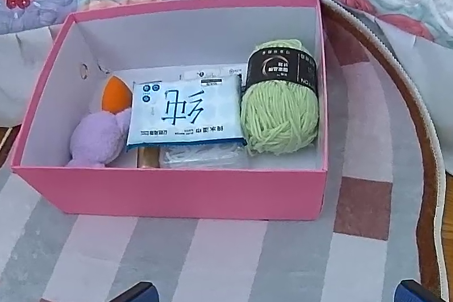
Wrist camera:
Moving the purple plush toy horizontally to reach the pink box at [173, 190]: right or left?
right
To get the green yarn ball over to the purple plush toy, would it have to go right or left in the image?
left
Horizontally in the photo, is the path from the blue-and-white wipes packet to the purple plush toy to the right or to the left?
left
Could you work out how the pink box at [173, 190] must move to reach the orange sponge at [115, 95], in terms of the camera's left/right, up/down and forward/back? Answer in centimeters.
9.0 cm left, 10.3 cm up, 7.8 cm forward
